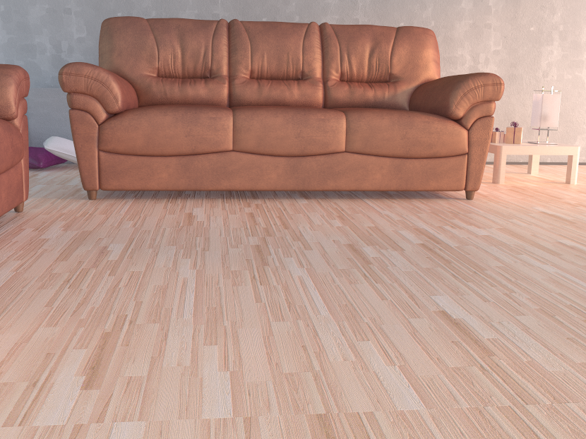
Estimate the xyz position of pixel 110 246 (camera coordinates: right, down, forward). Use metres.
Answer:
(-0.62, 0.09, 2.14)

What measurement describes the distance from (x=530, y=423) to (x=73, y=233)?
5.81ft

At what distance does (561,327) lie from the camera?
4.85 ft

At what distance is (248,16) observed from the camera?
181 inches

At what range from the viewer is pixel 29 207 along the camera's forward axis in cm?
280

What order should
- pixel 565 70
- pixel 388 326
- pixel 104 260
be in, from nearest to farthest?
pixel 388 326, pixel 104 260, pixel 565 70

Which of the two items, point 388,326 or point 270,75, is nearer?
point 388,326

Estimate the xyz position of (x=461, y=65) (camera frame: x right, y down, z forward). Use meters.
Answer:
(1.32, -1.21, 4.88)

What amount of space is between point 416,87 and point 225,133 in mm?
1388

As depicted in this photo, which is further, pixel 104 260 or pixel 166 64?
pixel 166 64

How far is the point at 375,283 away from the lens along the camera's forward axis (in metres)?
1.79

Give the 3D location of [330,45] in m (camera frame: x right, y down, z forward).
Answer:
(0.22, -1.04, 3.73)

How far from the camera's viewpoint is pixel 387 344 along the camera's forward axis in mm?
1357

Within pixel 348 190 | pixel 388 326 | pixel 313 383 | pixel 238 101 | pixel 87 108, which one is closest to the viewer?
pixel 313 383

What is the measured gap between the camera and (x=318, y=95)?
3.63 meters

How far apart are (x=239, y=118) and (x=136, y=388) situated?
205 cm

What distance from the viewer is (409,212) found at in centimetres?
288

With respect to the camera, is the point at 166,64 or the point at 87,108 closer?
the point at 87,108

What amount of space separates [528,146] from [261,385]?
10.6 ft

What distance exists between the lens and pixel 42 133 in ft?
14.5

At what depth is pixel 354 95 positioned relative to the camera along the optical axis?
144 inches

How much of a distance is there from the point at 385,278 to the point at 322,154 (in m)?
1.38

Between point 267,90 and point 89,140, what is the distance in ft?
3.61
